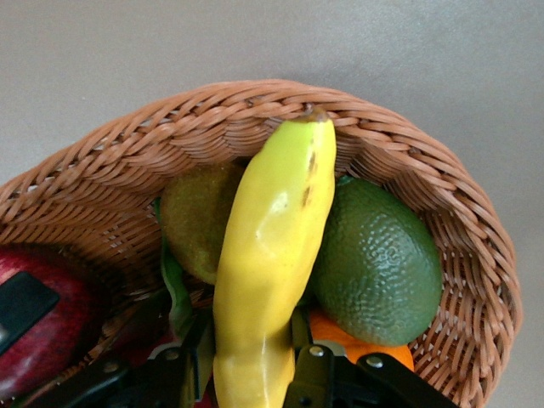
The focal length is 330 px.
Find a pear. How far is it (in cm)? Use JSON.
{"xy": [200, 222], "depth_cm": 15.9}
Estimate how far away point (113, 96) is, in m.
0.200
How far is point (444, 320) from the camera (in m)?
0.180
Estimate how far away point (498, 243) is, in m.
0.141
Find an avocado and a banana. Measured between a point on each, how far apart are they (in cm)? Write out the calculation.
Avocado: at (378, 259), depth ≈ 14.2 cm
Banana: at (272, 256), depth ≈ 12.4 cm
Gap in the image plane ≈ 4.6 cm
Depth gap = 14.2 - 12.4 = 1.8 cm
Distance = sqrt(gap in the image plane^2 + depth gap^2) = sqrt(4.6^2 + 1.8^2) = 4.9 cm
